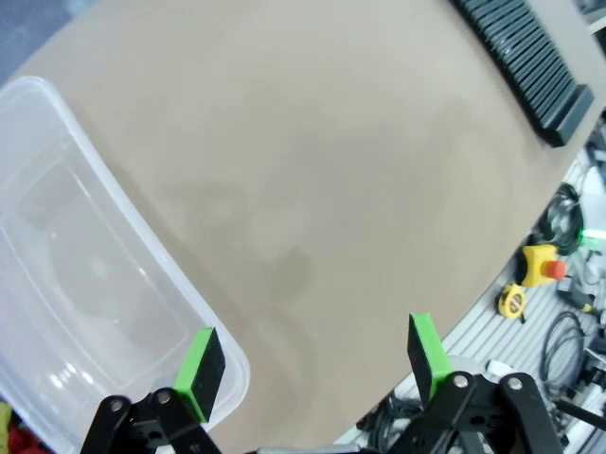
Tell me how far into the scene the point at (440, 113) sits, measured from the camera. Measure in cm. Roughly is fine. Just the number.
Answer:
39
How far from the camera would you say the point at (409, 138) is? Measure in cm. Roughly is fine. Just the number.
Answer:
38
please estimate depth for the rack at (530, 57)
Measure in cm. Roughly is fine. Just the number.
Answer:
41
Camera distance of the tub at (143, 236)? Measure in cm. Roughly is fine. Just the number.
Answer:
31
Find the distance between the point at (569, 110) and the camera. Measure in cm. Roughly is fine. Just the number.
Answer:
40
Estimate how far from the lens the point at (404, 76) is. Measure in cm. Roughly is fine. Just the number.
Answer:
38
Which is nearest the camera out of the point at (481, 409) and the point at (378, 106)?
Answer:
point at (481, 409)
